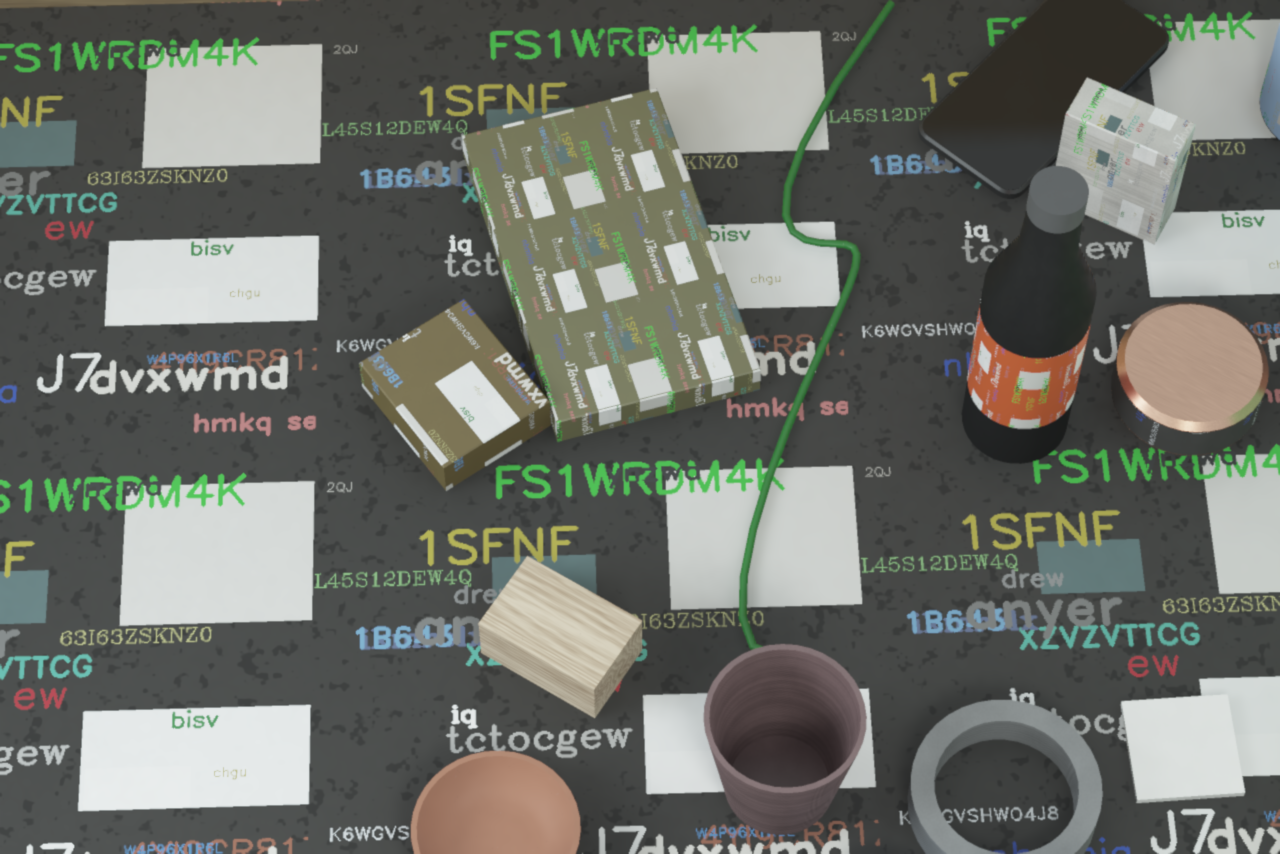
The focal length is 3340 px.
Could you check if the box @ x=610, y=264 is closer to the camera than 0.8 meters?
nope
how far away is the block @ x=561, y=636 from the camera in this shot
Report lengths in metres. Digits only.
1.78
distance camera the can @ x=1189, y=378
Report lengths in metres. Digits only.
1.86
distance camera the point at x=1183, y=65
Report lengths in metres. Digits only.
2.01
